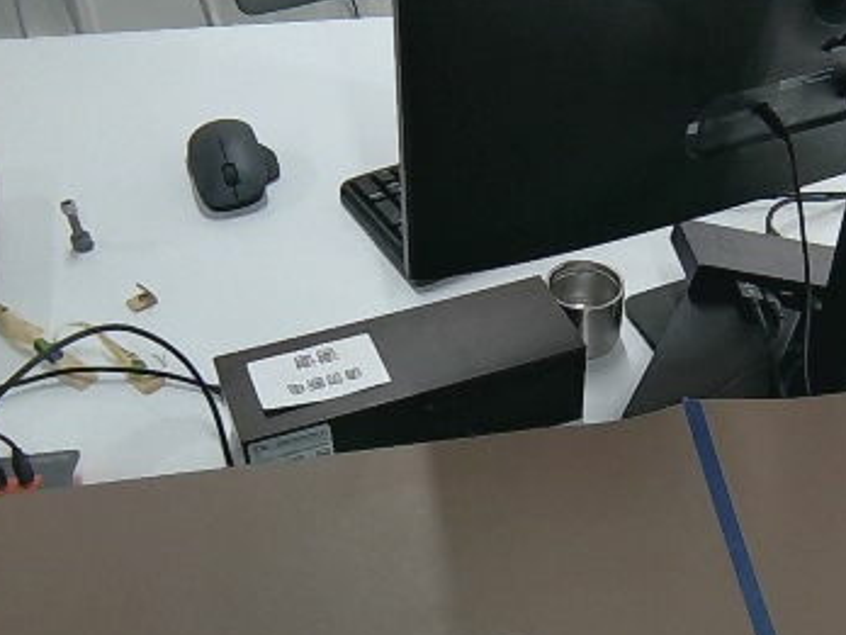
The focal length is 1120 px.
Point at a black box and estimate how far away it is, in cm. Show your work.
Position in the image: (494, 358)
Edge pixels: (236, 427), (581, 341)
Size in the image = √((581 − 236)² + (427 − 341)²) = 356 px
Actual size ≈ 22.4 cm
Depth = focal length × actual size ÷ size in the image = 1120 × 22.4 ÷ 356 = 70.5 cm
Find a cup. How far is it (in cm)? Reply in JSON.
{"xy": [584, 285], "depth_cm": 81.1}
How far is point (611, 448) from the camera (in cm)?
62.8
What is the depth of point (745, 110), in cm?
68.1
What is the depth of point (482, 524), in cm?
59.0
